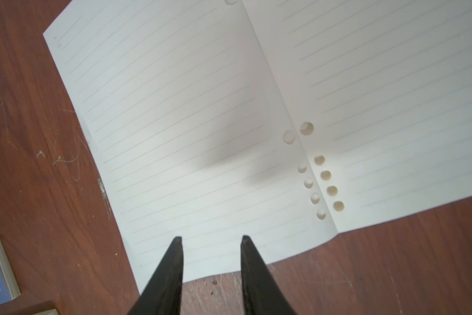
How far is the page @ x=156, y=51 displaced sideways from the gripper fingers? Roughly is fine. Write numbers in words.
Left: forty-four millimetres.
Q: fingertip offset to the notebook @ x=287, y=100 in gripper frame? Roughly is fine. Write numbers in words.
Right: forty-five millimetres, up: fifty-three millimetres, forward: fifty-nine millimetres.
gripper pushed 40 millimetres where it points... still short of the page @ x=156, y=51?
Yes.
